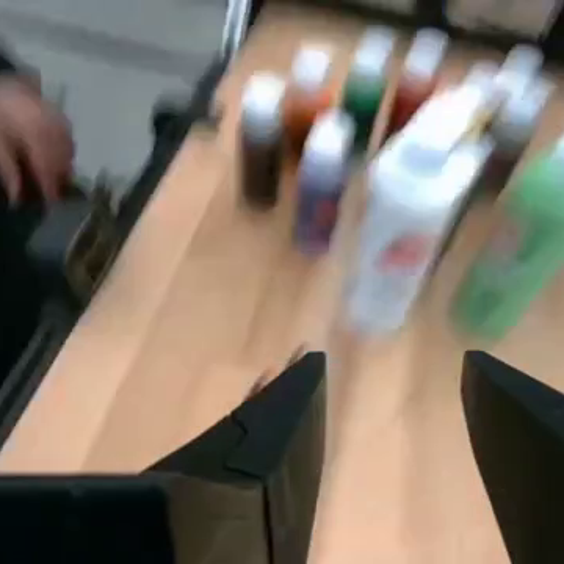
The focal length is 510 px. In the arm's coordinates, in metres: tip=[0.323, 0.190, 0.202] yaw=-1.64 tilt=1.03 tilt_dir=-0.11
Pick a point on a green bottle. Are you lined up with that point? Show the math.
Green bottle: pixel (555, 202)
Where the gripper would land, going straight down: (331, 556)
Error right in the image ≈ 0.106 m
Error up in the image ≈ 0.146 m
Image right, in the arm's axes = (cos(yaw), sin(yaw)) = (cos(-1.64), sin(-1.64)) = (-0.069, -0.998)
Image up, in the arm's axes = (-sin(yaw), cos(yaw)) = (0.998, -0.069)
Move = error right × image right + error up × image up = 0.106 × (-0.069, -0.998) + 0.146 × (0.998, -0.069) = (0.138, -0.116) m
New position = tip + move = (0.323, 0.190) + (0.138, -0.116) = (0.461, 0.074) m
Distance to move = √(0.138² + (-0.116)²) = 0.180 m
Lined up (within 0.02 m)? 0.180 ≥ 0.02, so no
